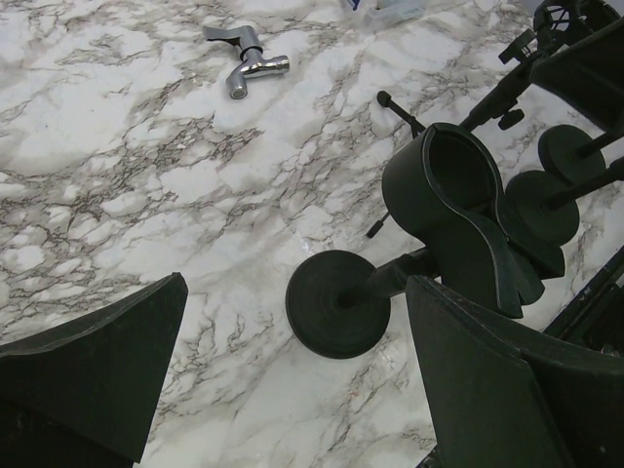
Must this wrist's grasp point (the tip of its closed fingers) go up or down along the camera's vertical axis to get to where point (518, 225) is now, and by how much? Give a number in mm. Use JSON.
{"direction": "up", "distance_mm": 25}

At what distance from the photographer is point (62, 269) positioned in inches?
13.12

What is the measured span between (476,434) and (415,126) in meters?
0.45

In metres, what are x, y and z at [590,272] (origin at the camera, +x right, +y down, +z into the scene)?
(0.369, 0.045, 0.505)

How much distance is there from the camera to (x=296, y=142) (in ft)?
1.45

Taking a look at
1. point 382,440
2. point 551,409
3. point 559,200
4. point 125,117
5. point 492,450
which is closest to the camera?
point 551,409

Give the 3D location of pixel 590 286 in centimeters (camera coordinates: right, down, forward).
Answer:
(36.4, 6.3, 49.8)

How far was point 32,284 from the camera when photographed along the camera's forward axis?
32.3 cm

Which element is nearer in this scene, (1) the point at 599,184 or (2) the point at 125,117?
(2) the point at 125,117

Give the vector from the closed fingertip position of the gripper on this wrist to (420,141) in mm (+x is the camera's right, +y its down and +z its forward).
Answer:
(56, -64, 28)

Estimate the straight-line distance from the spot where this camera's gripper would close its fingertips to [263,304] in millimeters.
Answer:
232

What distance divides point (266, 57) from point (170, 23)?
0.383 feet

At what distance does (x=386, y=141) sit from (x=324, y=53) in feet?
0.47

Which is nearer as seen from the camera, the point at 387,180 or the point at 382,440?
the point at 387,180

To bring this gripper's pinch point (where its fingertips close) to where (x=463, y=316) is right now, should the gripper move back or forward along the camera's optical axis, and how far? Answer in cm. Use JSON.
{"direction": "back", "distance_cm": 4.9}

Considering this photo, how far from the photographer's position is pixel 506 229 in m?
0.18

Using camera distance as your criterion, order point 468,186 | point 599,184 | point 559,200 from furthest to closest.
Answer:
point 559,200 > point 599,184 > point 468,186

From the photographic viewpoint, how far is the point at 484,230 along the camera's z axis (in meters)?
0.17

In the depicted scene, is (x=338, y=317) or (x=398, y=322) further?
(x=398, y=322)

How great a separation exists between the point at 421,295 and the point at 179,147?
0.34 m

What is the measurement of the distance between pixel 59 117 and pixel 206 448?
1.122ft

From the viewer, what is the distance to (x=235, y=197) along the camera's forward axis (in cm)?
39.9

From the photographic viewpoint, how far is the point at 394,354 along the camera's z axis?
394mm

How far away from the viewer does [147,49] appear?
0.42 metres

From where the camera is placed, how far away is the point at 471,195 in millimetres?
194

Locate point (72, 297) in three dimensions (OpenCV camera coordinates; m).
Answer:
(-0.210, 0.051, 0.328)

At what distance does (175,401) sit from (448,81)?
1.730ft
